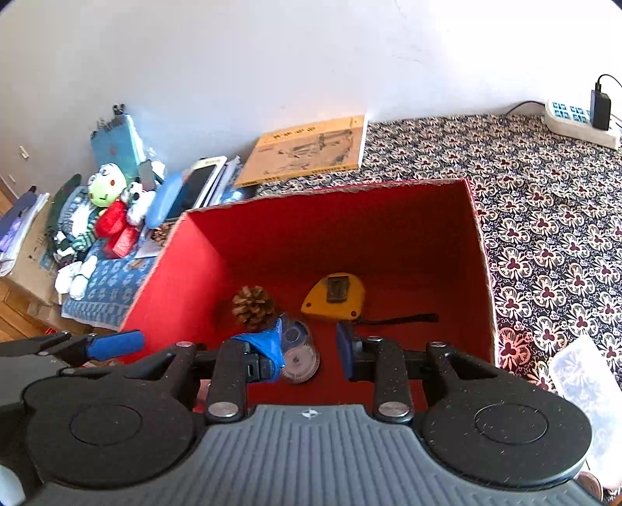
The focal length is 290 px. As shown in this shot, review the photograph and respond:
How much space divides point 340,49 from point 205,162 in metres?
0.405

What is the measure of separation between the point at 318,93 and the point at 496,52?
36.9 centimetres

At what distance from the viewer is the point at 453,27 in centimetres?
34.2

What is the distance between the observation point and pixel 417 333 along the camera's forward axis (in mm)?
255

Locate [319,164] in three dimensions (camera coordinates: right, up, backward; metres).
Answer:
(0.015, 0.152, -0.480)

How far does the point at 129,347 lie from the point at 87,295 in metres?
0.571

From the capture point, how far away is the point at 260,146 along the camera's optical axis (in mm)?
600

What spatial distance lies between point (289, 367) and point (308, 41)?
536 mm

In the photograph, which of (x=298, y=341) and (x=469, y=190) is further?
(x=298, y=341)

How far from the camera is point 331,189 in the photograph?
23.8 centimetres

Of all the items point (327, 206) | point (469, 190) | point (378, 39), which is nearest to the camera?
point (469, 190)

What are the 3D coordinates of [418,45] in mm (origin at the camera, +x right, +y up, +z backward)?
(191, 371, -394)

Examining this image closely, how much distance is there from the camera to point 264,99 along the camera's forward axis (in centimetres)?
56.0

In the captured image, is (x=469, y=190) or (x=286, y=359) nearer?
(x=469, y=190)

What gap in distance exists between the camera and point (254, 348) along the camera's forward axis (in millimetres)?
96

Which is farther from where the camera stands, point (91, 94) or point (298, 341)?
point (91, 94)

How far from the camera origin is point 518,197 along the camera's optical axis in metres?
0.309

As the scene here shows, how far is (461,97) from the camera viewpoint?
0.446m

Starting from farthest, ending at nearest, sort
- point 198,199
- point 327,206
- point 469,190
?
1. point 198,199
2. point 327,206
3. point 469,190

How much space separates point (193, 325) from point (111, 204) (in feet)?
1.654

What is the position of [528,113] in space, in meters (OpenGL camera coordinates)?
(0.431, 0.277, -0.403)

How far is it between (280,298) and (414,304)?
0.497 feet

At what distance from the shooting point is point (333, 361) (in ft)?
0.876
